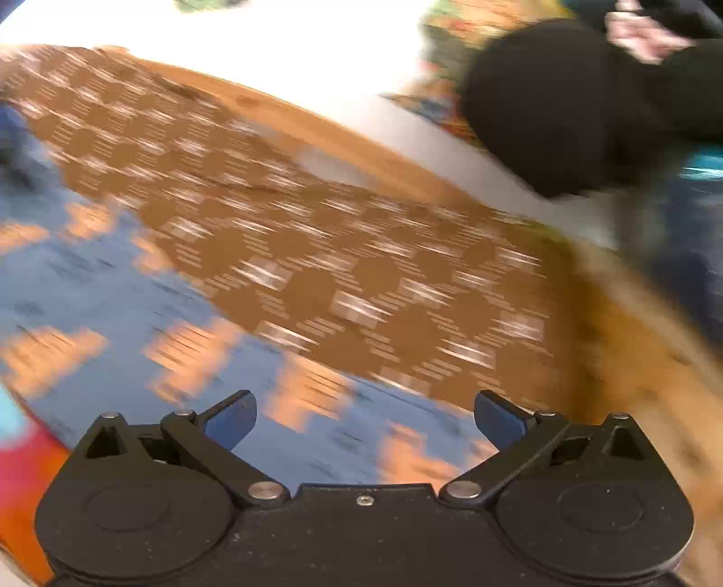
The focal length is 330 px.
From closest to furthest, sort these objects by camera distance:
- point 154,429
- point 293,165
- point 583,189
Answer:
point 154,429, point 583,189, point 293,165

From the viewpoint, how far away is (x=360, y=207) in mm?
478

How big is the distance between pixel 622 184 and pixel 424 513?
0.45 m

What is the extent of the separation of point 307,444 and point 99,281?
20.9 cm

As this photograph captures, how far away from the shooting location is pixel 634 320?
354mm

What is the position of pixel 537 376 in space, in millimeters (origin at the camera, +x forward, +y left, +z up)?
(269, -151, -59)

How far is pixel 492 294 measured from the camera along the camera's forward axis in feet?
1.11

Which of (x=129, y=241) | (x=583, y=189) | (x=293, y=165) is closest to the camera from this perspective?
(x=129, y=241)

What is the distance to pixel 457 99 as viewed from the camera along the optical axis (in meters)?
0.37

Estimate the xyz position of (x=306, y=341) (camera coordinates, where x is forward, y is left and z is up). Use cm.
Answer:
(27.0, 4.9, -2.5)

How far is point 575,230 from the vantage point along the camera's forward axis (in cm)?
59.6

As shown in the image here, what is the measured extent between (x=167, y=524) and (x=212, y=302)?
0.828ft

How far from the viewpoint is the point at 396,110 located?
54.2 cm

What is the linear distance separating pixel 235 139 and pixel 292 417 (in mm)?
470

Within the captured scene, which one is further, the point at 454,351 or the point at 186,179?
the point at 186,179

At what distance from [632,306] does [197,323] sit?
0.54 meters

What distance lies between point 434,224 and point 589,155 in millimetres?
237

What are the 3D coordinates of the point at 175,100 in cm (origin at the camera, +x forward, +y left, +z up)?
(43.9, 33.6, 36.8)

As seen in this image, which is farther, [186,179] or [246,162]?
[246,162]

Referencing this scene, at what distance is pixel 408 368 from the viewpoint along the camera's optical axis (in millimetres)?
267

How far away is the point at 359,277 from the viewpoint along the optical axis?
319mm

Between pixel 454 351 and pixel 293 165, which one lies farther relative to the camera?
pixel 293 165

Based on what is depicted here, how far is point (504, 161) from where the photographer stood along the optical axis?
0.36 meters
